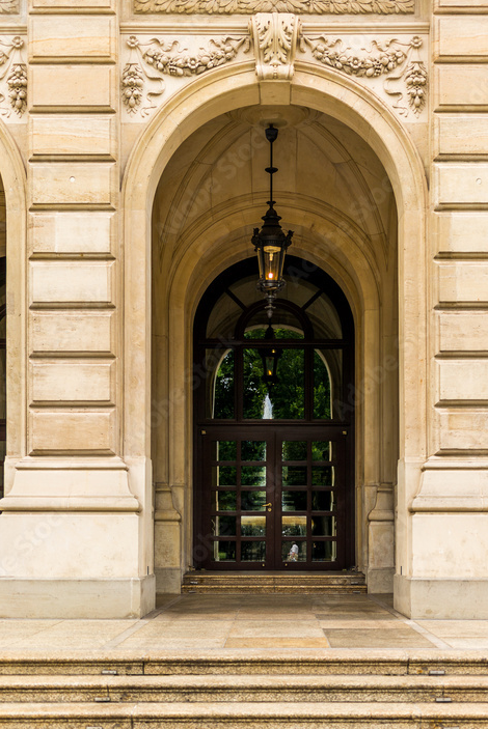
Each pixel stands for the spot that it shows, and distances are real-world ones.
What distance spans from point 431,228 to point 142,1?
3.87m

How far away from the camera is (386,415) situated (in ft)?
40.3

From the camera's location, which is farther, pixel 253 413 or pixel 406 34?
pixel 253 413

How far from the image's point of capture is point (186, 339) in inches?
519

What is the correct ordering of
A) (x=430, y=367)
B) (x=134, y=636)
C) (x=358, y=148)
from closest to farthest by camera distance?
1. (x=134, y=636)
2. (x=430, y=367)
3. (x=358, y=148)

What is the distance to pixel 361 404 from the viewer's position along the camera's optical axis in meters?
13.0

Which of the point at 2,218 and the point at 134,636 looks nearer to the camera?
the point at 134,636

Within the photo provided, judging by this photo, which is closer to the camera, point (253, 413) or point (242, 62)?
point (242, 62)

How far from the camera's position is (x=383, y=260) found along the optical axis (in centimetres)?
1254

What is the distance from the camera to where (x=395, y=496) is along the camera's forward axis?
39.8 ft

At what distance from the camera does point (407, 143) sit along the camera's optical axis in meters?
9.52

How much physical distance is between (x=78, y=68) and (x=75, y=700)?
6253 mm

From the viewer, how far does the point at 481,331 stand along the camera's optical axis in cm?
917

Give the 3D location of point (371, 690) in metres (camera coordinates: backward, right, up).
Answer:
(-6.35, 0.90, -2.31)

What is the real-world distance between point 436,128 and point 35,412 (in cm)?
500

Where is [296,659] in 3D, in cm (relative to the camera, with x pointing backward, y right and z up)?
(-666, 39, -218)

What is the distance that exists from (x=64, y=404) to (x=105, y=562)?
1.62m

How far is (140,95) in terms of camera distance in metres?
9.64

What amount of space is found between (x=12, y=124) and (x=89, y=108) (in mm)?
845

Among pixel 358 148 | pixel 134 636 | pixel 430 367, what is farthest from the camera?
pixel 358 148

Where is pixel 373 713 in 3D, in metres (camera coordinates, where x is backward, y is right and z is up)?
(-6.07, 0.88, -2.37)

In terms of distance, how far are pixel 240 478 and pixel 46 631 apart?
19.7 ft

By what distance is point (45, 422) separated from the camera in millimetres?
9173
